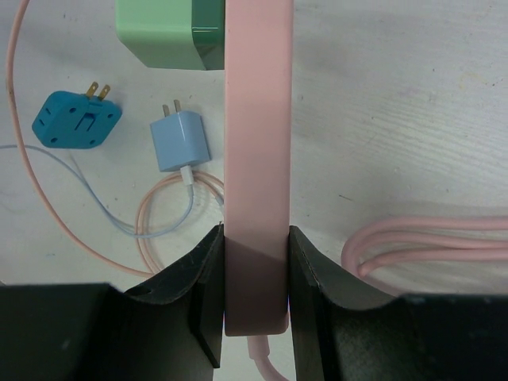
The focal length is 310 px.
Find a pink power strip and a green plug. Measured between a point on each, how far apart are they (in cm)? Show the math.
Pink power strip: at (255, 119), depth ≈ 12.2 cm
Green plug: at (163, 32), depth ≈ 12.3 cm
Gap in the image plane ≈ 5.1 cm
Depth gap = 12.3 − 12.2 = 0.1 cm
Distance = √(gap in the image plane² + depth gap²) = √(5.1² + 0.1²) = 5.1 cm
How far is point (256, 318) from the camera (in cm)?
12.5
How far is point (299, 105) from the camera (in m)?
0.239
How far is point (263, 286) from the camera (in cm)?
12.6
